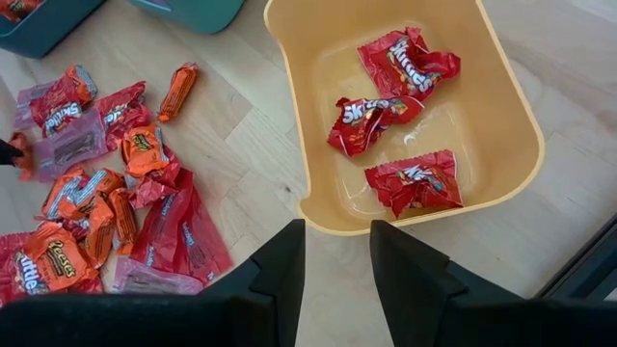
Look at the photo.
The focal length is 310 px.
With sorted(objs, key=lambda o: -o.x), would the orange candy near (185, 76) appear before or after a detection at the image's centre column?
after
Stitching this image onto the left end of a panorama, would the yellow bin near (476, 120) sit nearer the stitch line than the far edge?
yes
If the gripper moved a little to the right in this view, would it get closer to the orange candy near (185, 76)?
no
